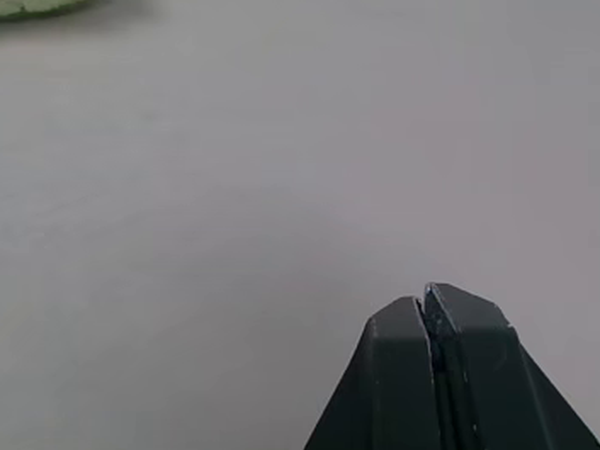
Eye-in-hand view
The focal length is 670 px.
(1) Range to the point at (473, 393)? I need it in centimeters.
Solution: Estimated at 6.5 centimeters.
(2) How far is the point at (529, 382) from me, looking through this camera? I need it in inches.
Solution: Looks like 2.6 inches.
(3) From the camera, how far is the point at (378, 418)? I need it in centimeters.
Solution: 6.5 centimeters.
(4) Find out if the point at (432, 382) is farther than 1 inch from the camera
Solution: Yes.
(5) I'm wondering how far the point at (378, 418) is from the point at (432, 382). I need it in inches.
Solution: Best guess: 0.3 inches.
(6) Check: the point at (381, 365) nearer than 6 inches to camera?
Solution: Yes.
